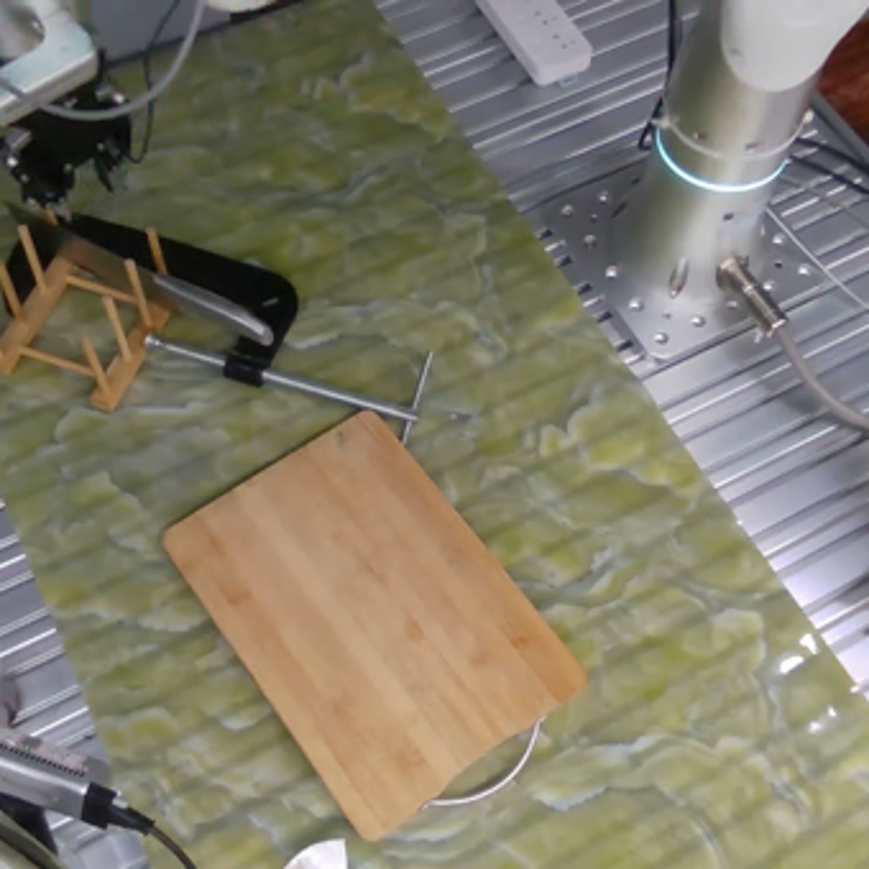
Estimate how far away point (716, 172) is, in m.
1.064
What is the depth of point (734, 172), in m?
1.061
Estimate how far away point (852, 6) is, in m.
0.898
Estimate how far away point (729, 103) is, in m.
0.994
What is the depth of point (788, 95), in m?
0.985
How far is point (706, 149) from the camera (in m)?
1.046
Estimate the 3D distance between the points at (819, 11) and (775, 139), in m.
0.147
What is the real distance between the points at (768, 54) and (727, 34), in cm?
3.7
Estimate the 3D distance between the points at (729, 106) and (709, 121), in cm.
2.7
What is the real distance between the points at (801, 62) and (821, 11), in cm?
5.5
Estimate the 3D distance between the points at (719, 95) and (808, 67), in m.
0.074
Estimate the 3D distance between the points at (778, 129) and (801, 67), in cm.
7.3
